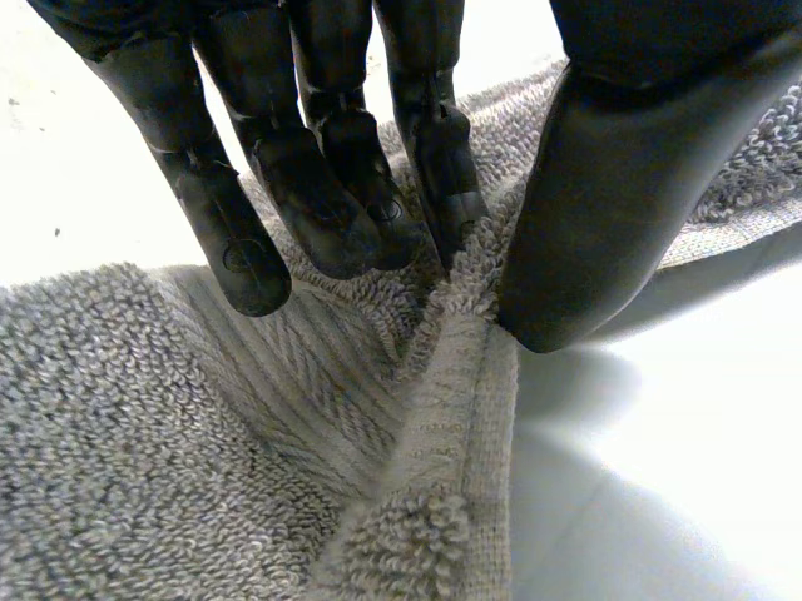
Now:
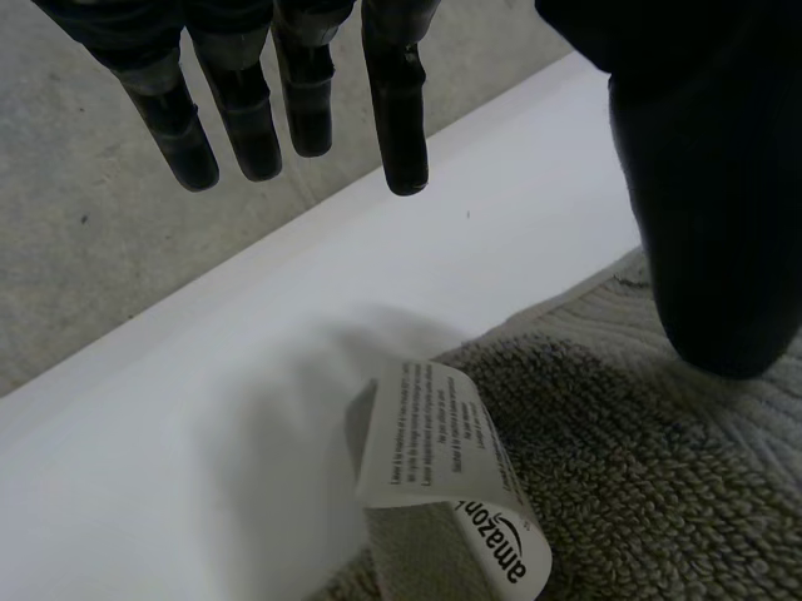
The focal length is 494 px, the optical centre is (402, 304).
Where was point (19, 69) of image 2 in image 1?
out of view
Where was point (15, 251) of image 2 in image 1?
out of view
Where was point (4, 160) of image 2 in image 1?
out of view
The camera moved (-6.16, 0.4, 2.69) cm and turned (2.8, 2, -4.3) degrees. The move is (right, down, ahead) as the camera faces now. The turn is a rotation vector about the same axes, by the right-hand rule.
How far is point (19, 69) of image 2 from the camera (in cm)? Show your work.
Same point in image 1: out of view, so can't triangulate
Estimated depth: about 40.7 cm
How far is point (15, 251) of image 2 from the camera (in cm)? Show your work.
Same point in image 1: out of view, so can't triangulate
Estimated depth: about 42.1 cm
